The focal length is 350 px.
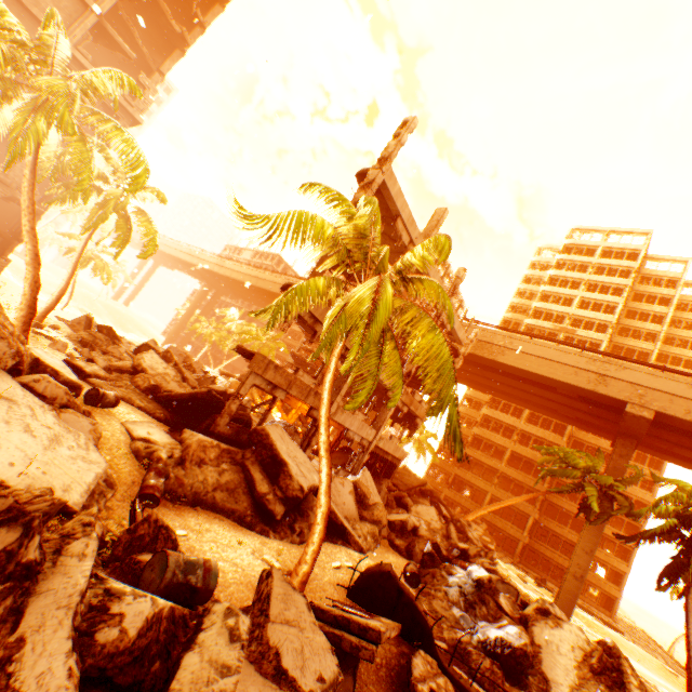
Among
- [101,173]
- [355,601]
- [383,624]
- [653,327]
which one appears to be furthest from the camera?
[653,327]

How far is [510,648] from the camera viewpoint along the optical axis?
934 centimetres

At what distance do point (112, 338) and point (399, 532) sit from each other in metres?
17.4

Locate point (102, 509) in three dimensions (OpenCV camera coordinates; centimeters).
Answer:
(-474, 318, 672)

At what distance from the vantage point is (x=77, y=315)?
54.2 m

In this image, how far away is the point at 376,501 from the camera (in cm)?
1689

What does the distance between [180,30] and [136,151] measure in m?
24.1

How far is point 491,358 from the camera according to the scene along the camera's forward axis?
32.9 meters

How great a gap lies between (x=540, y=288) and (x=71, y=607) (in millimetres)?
59489

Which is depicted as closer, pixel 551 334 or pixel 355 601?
pixel 355 601

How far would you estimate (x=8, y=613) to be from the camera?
254cm

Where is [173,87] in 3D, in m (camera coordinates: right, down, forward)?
(-32.96, -49.49, 66.12)

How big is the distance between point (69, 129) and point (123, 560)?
11.3 metres

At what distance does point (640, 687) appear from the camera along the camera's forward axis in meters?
9.10

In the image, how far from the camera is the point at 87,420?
8.30m

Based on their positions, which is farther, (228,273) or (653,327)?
(228,273)

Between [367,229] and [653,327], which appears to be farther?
[653,327]

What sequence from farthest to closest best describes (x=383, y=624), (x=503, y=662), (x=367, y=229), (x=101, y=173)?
(x=101, y=173) > (x=503, y=662) > (x=367, y=229) > (x=383, y=624)

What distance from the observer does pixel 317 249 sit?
25.9ft

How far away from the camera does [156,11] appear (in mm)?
27719

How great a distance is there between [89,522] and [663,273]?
6790cm

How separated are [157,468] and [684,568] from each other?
2754cm

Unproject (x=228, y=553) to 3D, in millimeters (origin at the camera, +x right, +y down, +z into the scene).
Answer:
(-2654, 4685, 7828)
